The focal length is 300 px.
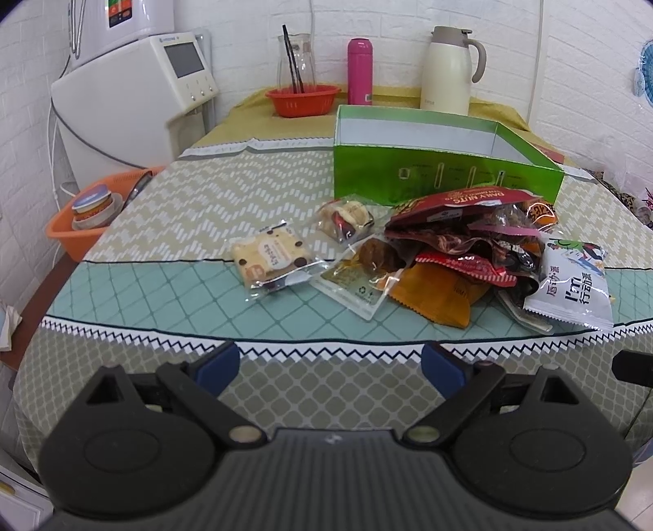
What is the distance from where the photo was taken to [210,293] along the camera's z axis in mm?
232

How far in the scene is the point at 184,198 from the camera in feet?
1.168

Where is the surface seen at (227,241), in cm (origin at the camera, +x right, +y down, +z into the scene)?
(-10.5, -2.9, 27.9)

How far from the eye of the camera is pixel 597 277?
17.7cm

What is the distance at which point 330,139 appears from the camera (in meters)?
0.509

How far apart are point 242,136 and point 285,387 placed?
52.9 cm

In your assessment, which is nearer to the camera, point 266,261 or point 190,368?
point 190,368

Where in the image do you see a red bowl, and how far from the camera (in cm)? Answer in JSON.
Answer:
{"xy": [302, 97], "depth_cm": 59.8}

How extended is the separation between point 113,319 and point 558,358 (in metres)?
0.361

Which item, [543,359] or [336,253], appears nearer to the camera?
[543,359]

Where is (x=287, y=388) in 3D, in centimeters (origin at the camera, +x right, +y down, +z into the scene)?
(-3.0, 7.1, 17.4)

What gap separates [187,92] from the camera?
562 mm

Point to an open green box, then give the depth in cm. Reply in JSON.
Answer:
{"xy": [444, 172], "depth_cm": 29.5}

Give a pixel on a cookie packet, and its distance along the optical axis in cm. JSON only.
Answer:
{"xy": [271, 257], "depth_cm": 24.4}

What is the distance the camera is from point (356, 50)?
0.596 m

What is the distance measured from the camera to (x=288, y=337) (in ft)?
0.662

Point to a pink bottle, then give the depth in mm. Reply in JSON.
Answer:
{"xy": [359, 71], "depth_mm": 632}

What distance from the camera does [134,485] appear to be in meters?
0.036

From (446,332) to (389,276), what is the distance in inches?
2.29

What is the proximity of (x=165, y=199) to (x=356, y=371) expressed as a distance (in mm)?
342

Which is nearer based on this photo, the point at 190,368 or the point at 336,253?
the point at 190,368

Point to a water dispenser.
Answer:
[135, 97]

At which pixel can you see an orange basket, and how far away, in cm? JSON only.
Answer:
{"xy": [83, 239], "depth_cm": 43.9}
